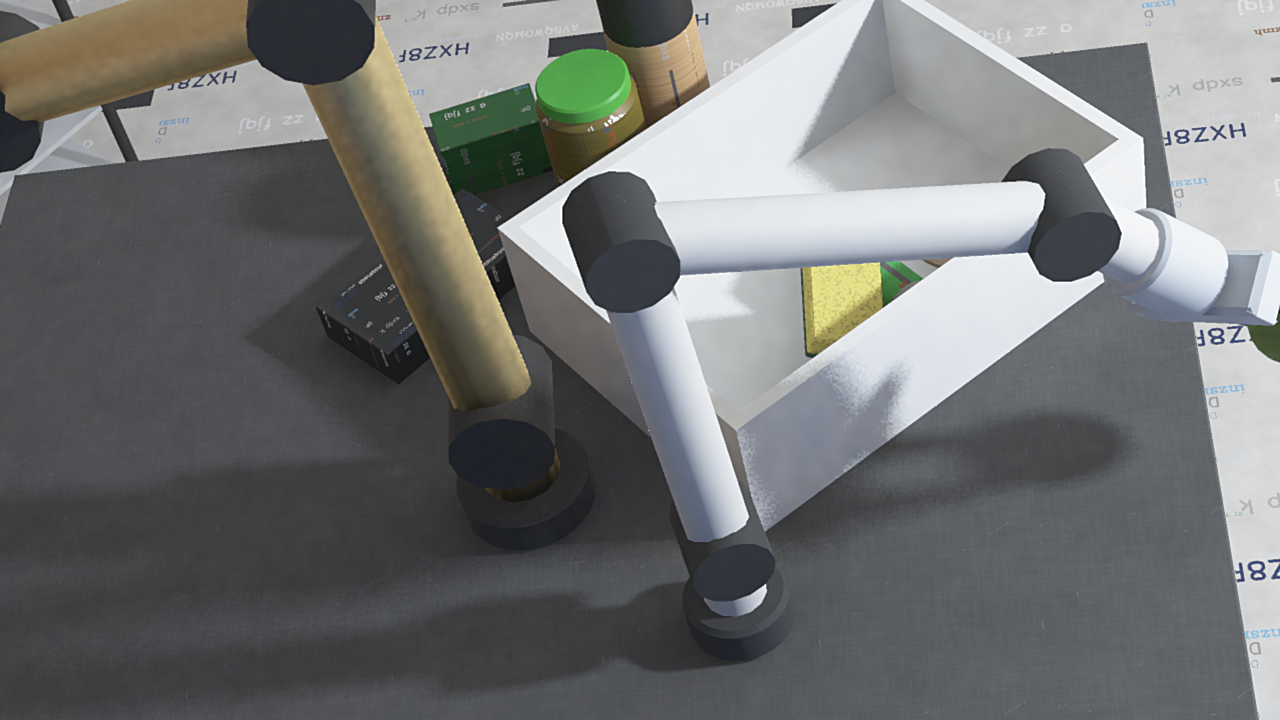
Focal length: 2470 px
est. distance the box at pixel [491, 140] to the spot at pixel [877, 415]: 46 centimetres
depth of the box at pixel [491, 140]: 211 centimetres
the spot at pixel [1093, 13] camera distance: 341 centimetres
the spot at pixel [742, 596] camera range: 171 centimetres
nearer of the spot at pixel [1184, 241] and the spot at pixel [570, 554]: The spot at pixel [1184, 241]
